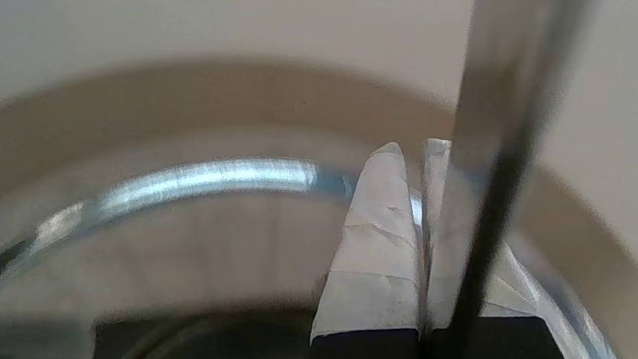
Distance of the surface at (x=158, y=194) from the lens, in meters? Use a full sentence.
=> The surface at (x=158, y=194) lies at roughly 0.164 meters from the camera.
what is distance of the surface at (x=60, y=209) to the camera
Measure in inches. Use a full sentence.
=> The distance from the camera to the surface at (x=60, y=209) is 6.2 inches.
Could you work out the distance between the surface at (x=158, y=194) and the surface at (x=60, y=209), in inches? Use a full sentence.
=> The distance from the surface at (x=158, y=194) to the surface at (x=60, y=209) is 1.1 inches.
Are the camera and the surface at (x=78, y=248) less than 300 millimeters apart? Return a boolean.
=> True
